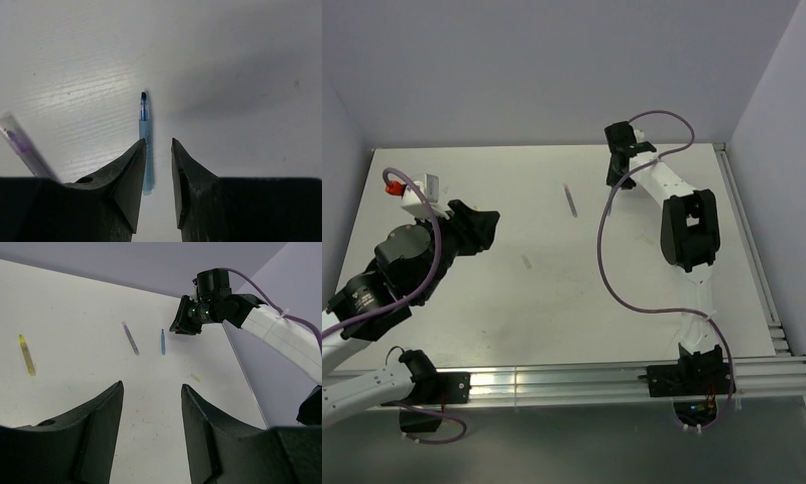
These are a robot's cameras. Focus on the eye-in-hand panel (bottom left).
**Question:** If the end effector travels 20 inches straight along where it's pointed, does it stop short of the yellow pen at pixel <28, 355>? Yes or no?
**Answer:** no

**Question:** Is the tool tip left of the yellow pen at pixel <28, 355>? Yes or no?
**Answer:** no

